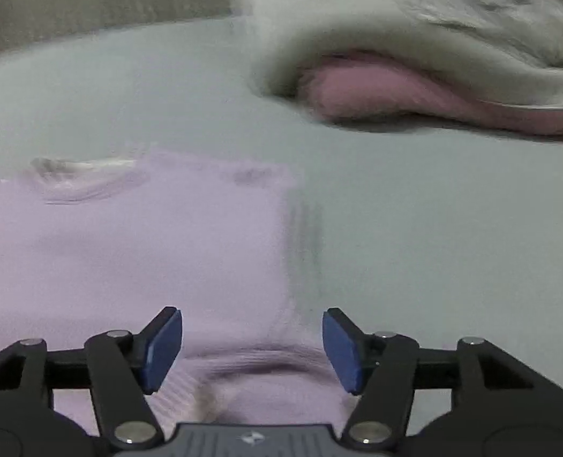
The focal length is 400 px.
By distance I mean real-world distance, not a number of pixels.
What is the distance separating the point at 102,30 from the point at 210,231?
93.49 inches

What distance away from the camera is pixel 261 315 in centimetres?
22.4

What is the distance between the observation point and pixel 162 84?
65.5 centimetres

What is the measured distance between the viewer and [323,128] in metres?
0.48

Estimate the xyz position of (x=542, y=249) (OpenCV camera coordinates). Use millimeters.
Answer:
(223, 18, 287)

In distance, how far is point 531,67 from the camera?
419 mm

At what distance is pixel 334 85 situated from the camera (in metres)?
0.46

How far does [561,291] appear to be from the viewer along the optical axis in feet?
0.81

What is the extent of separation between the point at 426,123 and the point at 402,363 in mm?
472

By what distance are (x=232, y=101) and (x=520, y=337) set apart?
19.09 inches

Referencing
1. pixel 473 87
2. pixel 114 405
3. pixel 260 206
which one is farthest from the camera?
pixel 473 87

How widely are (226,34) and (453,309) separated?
1032 millimetres

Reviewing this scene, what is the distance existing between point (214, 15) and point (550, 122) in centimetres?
215.2

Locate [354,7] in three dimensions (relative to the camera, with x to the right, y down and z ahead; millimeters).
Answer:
(92, -268, 427)

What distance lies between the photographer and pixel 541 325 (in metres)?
0.23

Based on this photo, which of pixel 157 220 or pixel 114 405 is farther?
pixel 157 220

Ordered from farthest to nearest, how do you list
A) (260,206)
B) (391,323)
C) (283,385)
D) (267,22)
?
1. (267,22)
2. (260,206)
3. (391,323)
4. (283,385)

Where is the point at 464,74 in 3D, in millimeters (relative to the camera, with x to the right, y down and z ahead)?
(229, -189, 430)

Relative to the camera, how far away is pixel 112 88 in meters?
0.66

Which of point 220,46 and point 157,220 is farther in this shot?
point 220,46

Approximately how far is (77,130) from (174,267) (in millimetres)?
365

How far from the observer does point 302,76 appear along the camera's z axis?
516 mm
